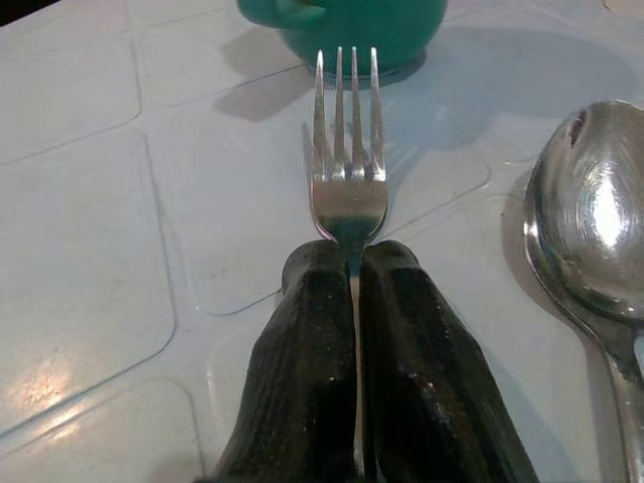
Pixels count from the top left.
Which one's nearer, the spot at pixel (x=522, y=96) or the spot at pixel (x=118, y=433)? Return JSON.

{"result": "spot at pixel (x=118, y=433)"}

Depth to the fork at (x=348, y=170), please. In centimetres, please. Return JSON.

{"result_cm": 12.7}

What distance is the point at (x=593, y=222) from the camera at? In centimetres, please. Return JSON.

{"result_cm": 10.1}

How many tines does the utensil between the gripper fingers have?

Four tines

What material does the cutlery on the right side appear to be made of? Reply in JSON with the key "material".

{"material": "metal"}

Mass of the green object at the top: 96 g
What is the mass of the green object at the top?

The green object at the top has a mass of 96 g.

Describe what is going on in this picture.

Two dark gripper fingers are holding a metal fork with its tines pointing away from the camera. Beyond it is part of a rounded green object, and shiny metal spoon-like cutlery lies to the right. Everything is over a pale surface marked with lines forming rounded rectangles.

in the picture how much farther away the spot at pixel (x=98, y=319) is than the spot at pixel (x=474, y=372)
In centimetres, please. Return JSON.

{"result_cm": 4.6}

